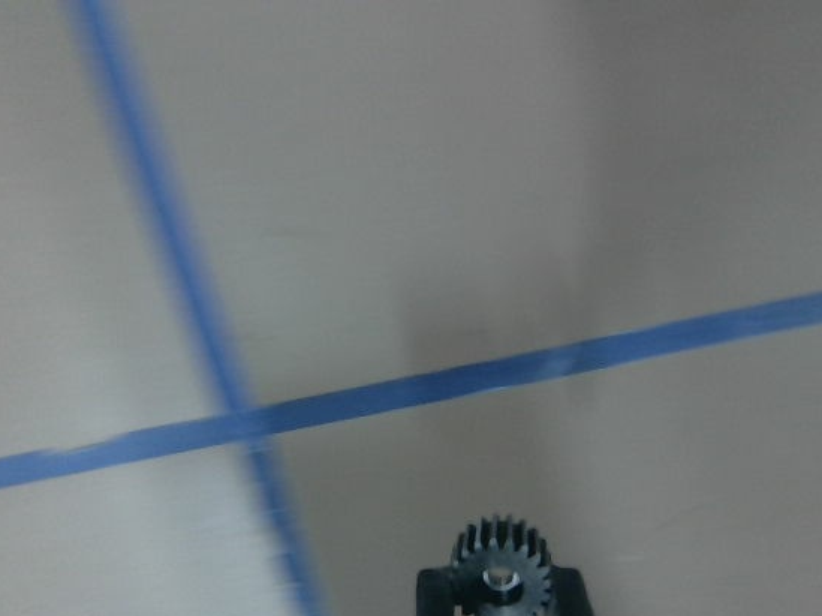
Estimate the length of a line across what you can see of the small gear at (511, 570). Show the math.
Real size ≈ 2.0 cm
Opposite edges: (455, 579), (549, 565)
Apparent size = sqrt((549 - 455)^2 + (579 - 565)^2) = 95 px
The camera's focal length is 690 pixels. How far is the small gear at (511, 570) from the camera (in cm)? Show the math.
Depth = focal length * real size / apparent size = 690 * 2.0 / 95 = 14.5 cm
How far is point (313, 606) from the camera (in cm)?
24.4
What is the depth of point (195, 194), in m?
0.209
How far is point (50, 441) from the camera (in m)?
0.227
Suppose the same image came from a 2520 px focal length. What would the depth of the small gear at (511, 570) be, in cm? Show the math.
Depth = focal length * real size / apparent size = 2520 * 2.0 / 95 = 53.1 cm
